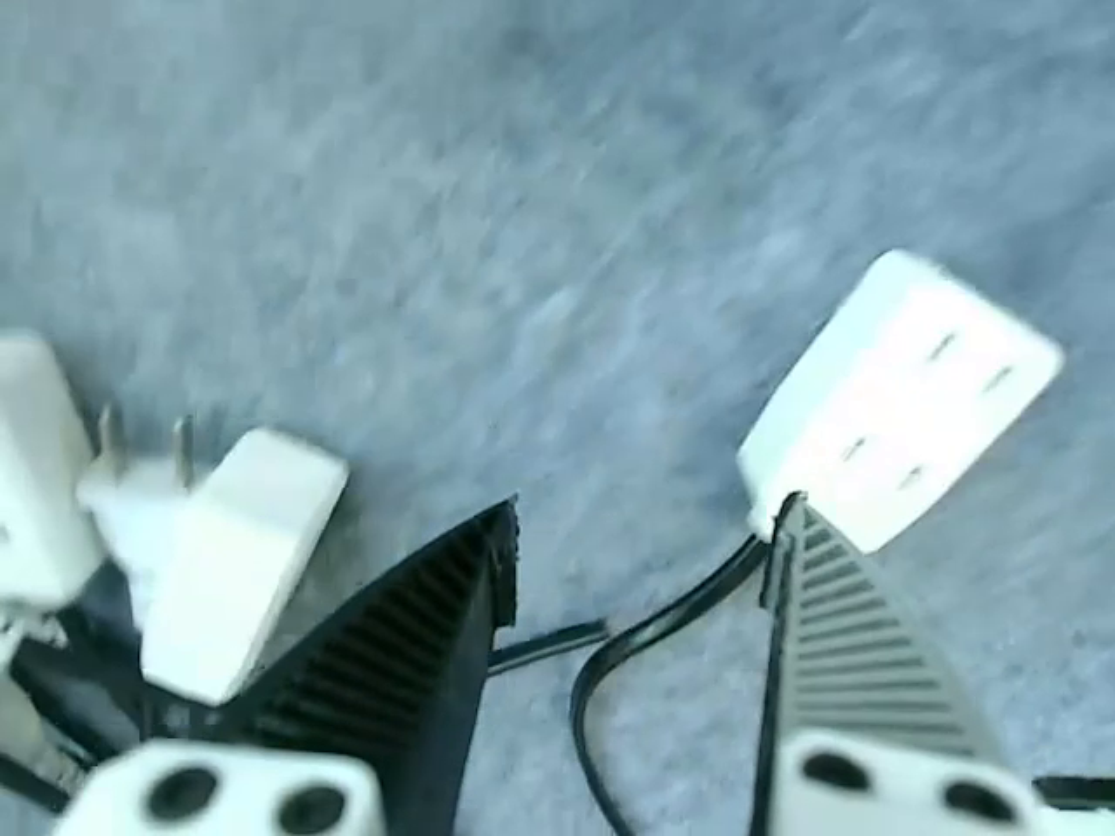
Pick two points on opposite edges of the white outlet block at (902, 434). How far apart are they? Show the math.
Actual size ≈ 4.1 cm
Endpoints: (802, 358), (957, 476)
Size in pixels = sqrt((957 - 802)^2 + (476 - 358)^2) = 195 px
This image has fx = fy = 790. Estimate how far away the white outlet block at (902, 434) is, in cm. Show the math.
Distance from the camera = focal length * actual size / size in pixels = 790 * 4.1 / 195 = 16.6 cm
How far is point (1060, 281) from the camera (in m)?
0.156
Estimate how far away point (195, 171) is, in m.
0.156
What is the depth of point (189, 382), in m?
0.175
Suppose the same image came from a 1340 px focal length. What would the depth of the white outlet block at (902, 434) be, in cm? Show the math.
Distance from the camera = focal length * actual size / size in pixels = 1340 * 4.1 / 195 = 28.2 cm
